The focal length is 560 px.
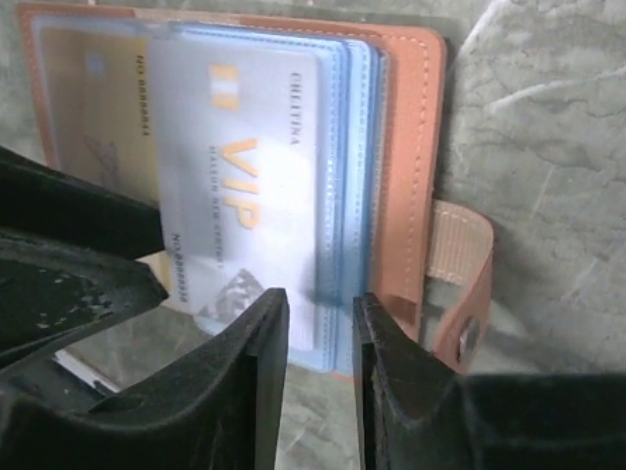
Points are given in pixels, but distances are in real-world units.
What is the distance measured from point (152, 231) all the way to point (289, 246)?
2.00 inches

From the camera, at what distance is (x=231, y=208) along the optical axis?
6.28 inches

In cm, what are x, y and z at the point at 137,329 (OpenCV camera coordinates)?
(-7.4, 4.0, 23.8)

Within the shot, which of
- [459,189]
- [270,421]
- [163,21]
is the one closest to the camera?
[270,421]

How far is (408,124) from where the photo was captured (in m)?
0.131

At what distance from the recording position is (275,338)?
0.384 ft

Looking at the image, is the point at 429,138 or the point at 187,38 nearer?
the point at 429,138

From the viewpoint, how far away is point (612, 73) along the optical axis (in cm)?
10.9

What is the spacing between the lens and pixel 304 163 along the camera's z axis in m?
0.142

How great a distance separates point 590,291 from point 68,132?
17.6cm

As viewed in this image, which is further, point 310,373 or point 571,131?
point 310,373

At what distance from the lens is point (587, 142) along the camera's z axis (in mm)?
116

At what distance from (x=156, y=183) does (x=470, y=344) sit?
0.105m

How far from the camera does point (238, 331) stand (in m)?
0.111

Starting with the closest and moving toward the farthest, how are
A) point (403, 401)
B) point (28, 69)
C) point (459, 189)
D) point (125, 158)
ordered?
point (403, 401) → point (459, 189) → point (125, 158) → point (28, 69)

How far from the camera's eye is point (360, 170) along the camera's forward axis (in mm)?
136

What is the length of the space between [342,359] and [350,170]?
0.058 m

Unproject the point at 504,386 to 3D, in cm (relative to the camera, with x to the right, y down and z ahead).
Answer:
(1.2, 0.9, 3.4)

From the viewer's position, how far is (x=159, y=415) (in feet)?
0.225

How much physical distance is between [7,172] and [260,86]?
0.257ft

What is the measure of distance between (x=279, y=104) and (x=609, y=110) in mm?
76

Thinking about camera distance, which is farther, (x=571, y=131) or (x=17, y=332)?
(x=17, y=332)

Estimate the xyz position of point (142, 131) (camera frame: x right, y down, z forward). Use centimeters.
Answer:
(-5.2, -3.2, 17.2)
